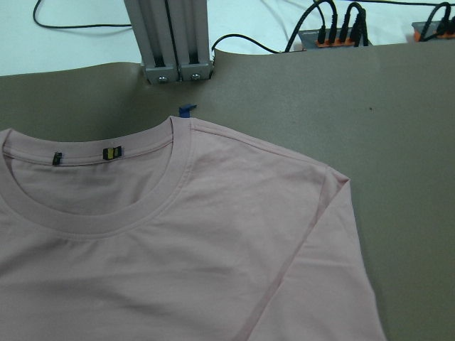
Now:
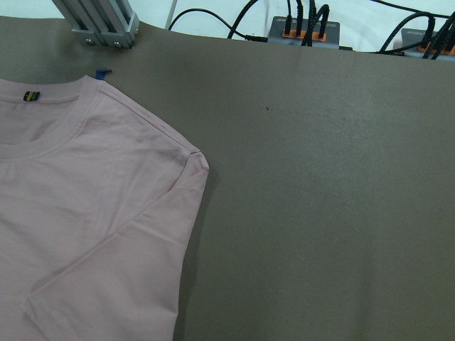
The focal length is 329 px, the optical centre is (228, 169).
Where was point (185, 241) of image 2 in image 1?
[359, 262]
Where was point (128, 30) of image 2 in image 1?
[211, 58]
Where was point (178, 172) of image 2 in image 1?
[318, 192]
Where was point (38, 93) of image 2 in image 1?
[120, 147]
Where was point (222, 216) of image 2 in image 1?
[382, 224]
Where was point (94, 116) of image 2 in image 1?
[198, 157]
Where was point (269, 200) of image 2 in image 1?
[417, 195]
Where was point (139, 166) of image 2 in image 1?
[273, 197]
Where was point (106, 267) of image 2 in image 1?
[288, 319]
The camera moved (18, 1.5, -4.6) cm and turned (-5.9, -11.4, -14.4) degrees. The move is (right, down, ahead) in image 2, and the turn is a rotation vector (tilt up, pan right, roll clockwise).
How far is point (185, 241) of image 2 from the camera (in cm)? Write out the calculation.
Same point in image 1: (359, 262)
Lens distortion: small
Without the rotation = (359, 262) rotated by (5.9, 11.4, 14.4) degrees = (410, 274)
Shift in x = 410 - 185 = 225 px
Pixels from centre = 410 - 228 = 182 px
Depth = (focal length * move right - pixels from centre * move ahead) / shift = (329 * 18 - 182 * (-4.6)) / 225 = (5922 - (-837.2)) / 225 = 6759.2 / 225 = 30.0 cm
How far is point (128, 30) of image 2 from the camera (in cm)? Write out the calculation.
Same point in image 1: (211, 58)
Lens distortion: small
Without the rotation = (211, 58) rotated by (5.9, 11.4, 14.4) degrees = (311, 24)
Shift in x = 311 - 128 = 183 px
Pixels from centre = 311 - 228 = 83 px
Depth = (focal length * move right - pixels from centre * move ahead) / shift = (329 * 18 - 83 * (-4.6)) / 183 = (5922 - (-381.8)) / 183 = 6303.8 / 183 = 34.4 cm
